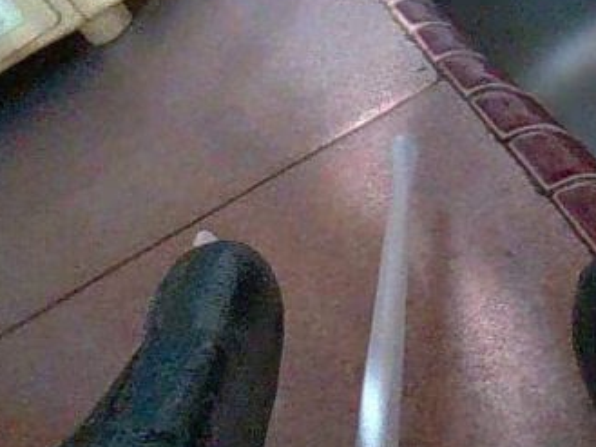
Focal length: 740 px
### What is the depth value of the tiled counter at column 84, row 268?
0.196 m

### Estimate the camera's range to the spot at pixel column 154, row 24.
0.278 m

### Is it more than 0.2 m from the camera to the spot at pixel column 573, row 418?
nope

